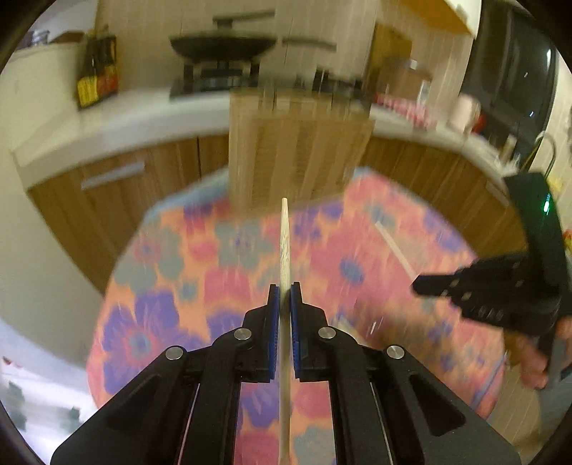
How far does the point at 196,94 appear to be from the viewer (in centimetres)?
35.1

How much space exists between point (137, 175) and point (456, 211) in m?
1.211

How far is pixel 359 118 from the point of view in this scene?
0.764ft

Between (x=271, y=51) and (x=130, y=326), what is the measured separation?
102.3 cm

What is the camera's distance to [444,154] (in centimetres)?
70.0

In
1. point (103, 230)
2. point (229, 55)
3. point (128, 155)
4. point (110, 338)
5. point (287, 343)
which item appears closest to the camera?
point (287, 343)

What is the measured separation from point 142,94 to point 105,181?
0.299 meters

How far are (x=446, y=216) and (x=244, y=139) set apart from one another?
1.092m

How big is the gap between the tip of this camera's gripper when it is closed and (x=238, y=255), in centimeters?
12.6

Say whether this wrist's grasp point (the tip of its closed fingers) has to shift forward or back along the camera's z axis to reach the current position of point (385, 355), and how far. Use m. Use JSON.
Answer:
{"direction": "back", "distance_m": 0.069}

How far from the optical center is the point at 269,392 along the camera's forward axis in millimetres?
153

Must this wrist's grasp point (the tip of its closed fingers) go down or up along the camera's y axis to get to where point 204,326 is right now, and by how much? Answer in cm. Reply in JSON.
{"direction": "down", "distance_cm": 4.8}

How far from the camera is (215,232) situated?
0.851 feet

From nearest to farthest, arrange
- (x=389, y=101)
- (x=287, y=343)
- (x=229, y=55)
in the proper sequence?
1. (x=287, y=343)
2. (x=229, y=55)
3. (x=389, y=101)

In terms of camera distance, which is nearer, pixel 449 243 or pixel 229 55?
pixel 449 243

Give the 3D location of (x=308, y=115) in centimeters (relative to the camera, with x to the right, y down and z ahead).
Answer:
(2.3, -12.6, 20.2)

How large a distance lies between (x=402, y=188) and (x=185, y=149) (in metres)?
0.753

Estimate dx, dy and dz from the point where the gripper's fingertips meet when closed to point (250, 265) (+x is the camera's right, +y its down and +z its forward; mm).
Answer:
(-39, -4, 107)

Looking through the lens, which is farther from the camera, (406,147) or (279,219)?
(406,147)

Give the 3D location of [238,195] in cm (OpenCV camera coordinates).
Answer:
(-5.9, -5.2, 26.4)

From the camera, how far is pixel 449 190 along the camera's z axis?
0.835 meters

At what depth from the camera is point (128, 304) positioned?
175mm

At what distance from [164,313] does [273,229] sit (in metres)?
0.164

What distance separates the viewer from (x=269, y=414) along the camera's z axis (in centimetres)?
14.0

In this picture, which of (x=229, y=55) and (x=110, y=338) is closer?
(x=110, y=338)

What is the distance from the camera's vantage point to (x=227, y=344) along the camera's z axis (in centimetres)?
7.1

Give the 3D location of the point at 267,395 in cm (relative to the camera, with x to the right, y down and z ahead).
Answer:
(-1.5, 13.4, 15.1)
